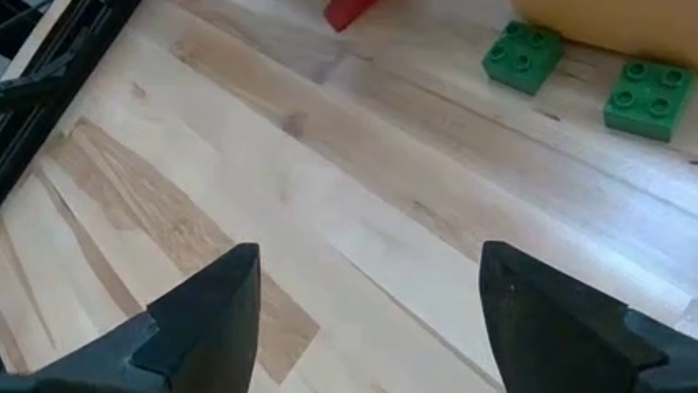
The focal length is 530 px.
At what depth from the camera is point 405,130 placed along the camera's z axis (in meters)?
0.353

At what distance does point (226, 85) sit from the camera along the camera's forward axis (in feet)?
1.481

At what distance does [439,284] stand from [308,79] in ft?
0.627

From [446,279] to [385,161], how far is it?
8.8cm

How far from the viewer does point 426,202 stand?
1.083 feet

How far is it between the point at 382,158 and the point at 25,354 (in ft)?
1.230

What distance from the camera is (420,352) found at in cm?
30.3

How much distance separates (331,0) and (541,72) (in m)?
0.185

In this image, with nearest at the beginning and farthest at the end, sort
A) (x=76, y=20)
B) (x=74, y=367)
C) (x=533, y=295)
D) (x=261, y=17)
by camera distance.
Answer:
(x=74, y=367) → (x=533, y=295) → (x=261, y=17) → (x=76, y=20)

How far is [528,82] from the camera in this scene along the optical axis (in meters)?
0.310

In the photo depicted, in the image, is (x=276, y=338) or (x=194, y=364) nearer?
(x=194, y=364)

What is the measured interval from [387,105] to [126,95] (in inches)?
11.65

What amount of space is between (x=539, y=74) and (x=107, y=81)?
0.441 metres

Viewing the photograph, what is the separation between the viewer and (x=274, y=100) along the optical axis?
41.9 centimetres

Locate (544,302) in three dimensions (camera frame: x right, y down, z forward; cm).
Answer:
(2.9, 1.6, 8.1)

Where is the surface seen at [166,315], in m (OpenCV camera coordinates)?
(-0.025, 0.016, 0.072)

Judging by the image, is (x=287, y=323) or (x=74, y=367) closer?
(x=74, y=367)

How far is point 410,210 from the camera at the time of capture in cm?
33.3

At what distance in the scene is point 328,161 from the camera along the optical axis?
14.76 inches

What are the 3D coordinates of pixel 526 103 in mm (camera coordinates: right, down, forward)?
(105, -55, 320)

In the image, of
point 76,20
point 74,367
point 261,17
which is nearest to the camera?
point 74,367

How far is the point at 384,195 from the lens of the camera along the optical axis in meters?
0.345

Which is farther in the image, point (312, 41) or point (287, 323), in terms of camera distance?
point (312, 41)
